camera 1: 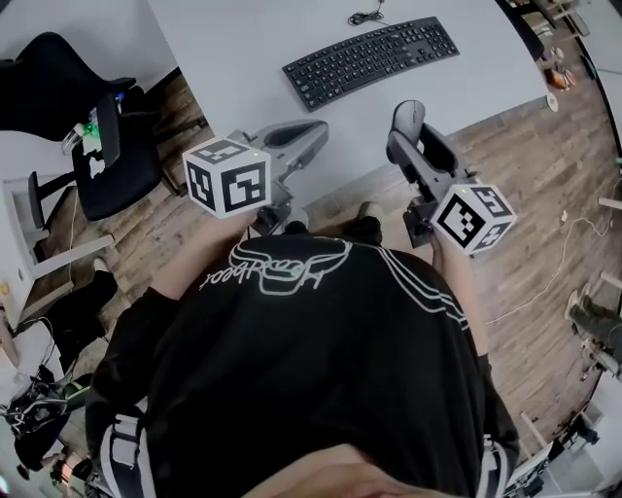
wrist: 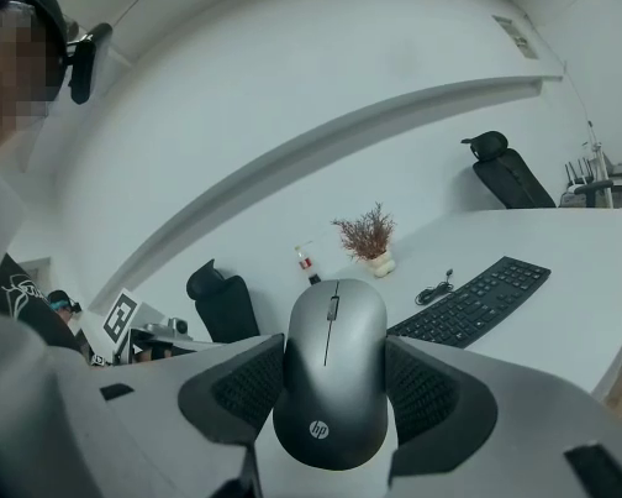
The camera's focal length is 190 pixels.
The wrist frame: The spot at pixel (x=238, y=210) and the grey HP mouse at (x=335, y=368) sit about 110.2 centimetres from each other.
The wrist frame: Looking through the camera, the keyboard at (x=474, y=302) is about 26.6 centimetres away.
